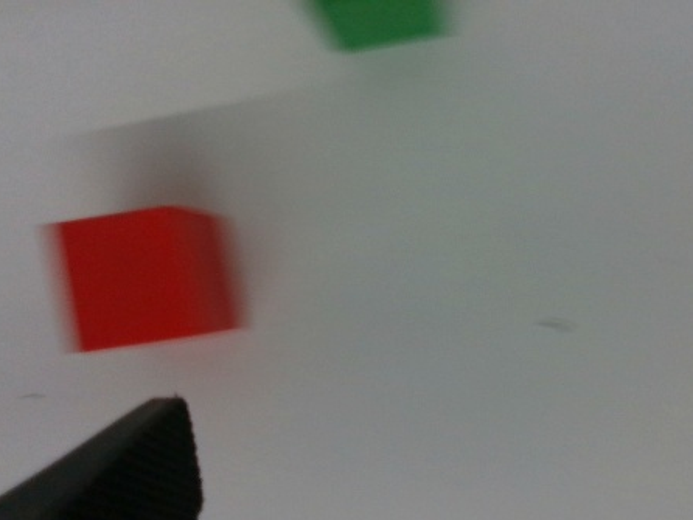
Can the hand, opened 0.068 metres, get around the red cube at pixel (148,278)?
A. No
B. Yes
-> B. Yes
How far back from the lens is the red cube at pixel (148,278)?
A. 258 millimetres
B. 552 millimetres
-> A. 258 millimetres
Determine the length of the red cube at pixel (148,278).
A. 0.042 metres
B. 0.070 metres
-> B. 0.070 metres
